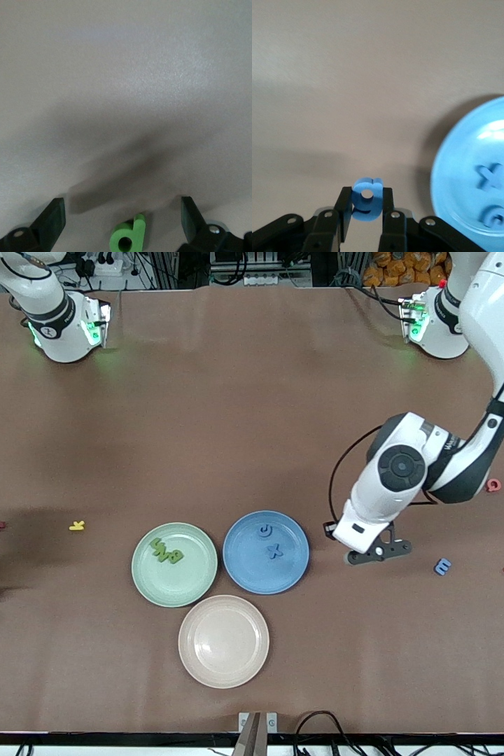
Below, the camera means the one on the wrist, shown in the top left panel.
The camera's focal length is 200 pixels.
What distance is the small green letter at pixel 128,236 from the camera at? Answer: 15 cm from the camera.
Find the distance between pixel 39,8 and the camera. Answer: Approximately 15 cm.
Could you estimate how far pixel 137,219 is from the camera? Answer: 14 cm.
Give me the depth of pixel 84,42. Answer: Estimated at 15 cm.
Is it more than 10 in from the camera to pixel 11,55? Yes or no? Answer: no
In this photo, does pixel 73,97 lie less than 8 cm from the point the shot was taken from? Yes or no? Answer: no
